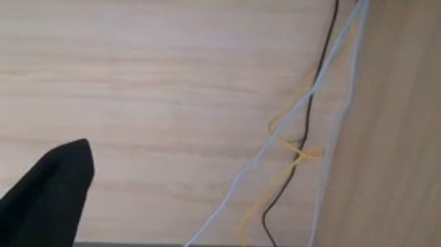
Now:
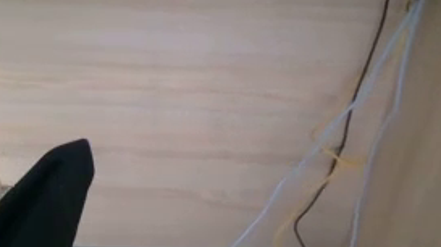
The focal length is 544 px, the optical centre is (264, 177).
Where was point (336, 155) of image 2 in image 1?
[298, 148]
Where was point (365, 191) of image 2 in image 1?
[329, 183]
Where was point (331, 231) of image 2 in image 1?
[298, 224]
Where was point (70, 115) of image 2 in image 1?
[34, 108]
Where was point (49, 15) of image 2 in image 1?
[5, 6]
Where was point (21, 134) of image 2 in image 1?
out of view
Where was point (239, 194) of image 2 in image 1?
[206, 187]
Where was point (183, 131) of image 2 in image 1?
[146, 123]
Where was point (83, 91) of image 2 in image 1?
[43, 83]
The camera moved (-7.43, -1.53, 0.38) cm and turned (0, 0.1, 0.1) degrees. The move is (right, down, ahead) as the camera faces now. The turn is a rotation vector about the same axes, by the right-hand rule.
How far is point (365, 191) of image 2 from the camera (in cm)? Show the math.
Match in image 1: (329, 183)
Lens distortion: small
With the camera's turn undone = (329, 183) rotated by (0, -0.1, -0.1) degrees = (328, 183)
Shift in x = 328 - 365 = -37 px
Pixels from centre = 328 - 264 = 64 px
Depth = (focal length × move right - pixels from centre × move ahead) / shift = (544 × (-7.43) - 64 × 0.38) / (-37) = (-4041.92 - 24.32) / (-37) = -4066.24 / (-37) = 109.9 cm
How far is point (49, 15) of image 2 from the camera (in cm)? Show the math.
Match in image 1: (5, 6)
Lens distortion: small
With the camera's turn undone = (5, 6) rotated by (0, -0.1, -0.1) degrees = (4, 6)
Shift in x = 4 - 49 = -45 px
Pixels from centre = 4 - 264 = -260 px
Depth = (focal length × move right - pixels from centre × move ahead) / shift = (544 × (-7.43) - (-260) × 0.38) / (-45) = (-4041.92 - (-98.8)) / (-45) = -3943.12 / (-45) = 87.6 cm
